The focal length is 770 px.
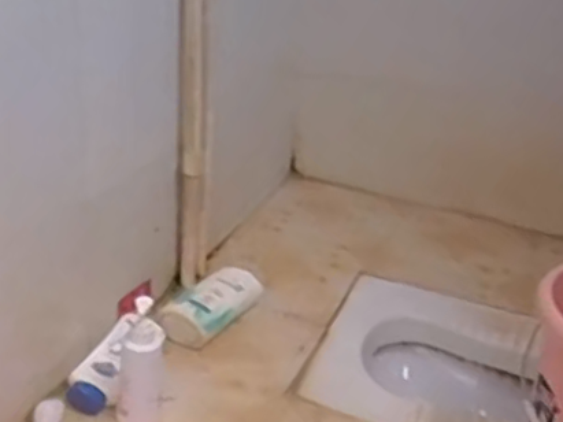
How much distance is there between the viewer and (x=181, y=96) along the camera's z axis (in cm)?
127.6

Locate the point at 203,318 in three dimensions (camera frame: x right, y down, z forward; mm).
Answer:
(-126, 174, 1244)

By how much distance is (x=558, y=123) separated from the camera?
1.56 meters

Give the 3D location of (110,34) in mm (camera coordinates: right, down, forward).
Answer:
(-244, -251, 1089)

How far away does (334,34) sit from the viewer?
151.5 centimetres

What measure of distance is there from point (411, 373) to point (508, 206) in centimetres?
61.9

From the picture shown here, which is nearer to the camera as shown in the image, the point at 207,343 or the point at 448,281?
the point at 207,343

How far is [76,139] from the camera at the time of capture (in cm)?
107.6

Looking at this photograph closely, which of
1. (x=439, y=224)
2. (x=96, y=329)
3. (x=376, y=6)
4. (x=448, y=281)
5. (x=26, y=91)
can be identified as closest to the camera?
(x=26, y=91)

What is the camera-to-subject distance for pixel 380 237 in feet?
5.49

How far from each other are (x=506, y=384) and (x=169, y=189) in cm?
67.5

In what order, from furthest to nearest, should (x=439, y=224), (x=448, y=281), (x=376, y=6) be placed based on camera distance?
1. (x=439, y=224)
2. (x=448, y=281)
3. (x=376, y=6)

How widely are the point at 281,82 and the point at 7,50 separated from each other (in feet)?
2.61

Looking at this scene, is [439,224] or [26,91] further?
[439,224]

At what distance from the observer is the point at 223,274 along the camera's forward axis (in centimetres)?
136.1

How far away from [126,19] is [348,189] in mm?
933

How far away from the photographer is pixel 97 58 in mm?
1079

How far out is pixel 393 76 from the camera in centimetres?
155.5

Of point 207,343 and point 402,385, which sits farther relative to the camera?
point 402,385

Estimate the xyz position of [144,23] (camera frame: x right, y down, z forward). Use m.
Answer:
(-0.205, -0.280, 1.149)

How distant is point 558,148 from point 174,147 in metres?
0.83

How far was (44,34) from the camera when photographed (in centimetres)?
100.0

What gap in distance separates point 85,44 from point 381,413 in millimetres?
692
